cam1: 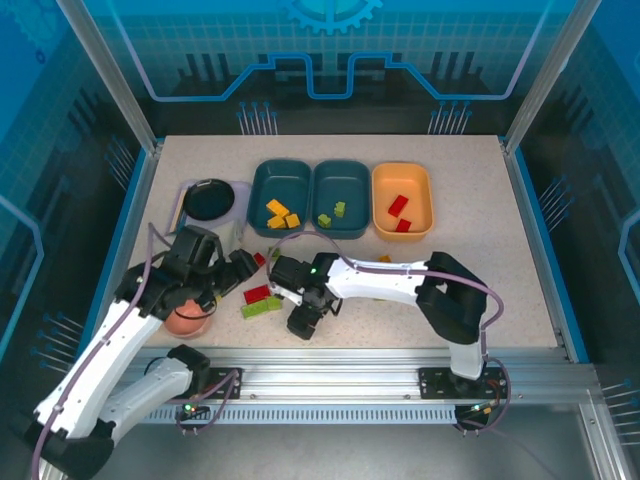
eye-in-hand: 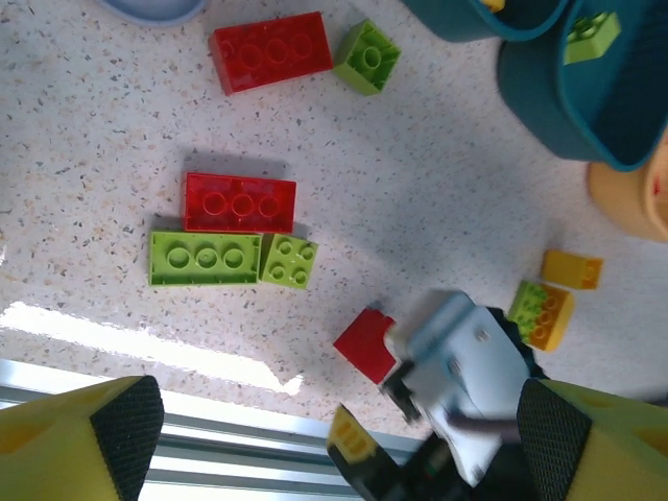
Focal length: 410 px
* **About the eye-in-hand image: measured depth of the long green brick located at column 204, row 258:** 240 millimeters
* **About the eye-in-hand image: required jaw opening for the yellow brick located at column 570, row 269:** 32 millimeters
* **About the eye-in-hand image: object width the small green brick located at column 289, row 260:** 31 millimeters
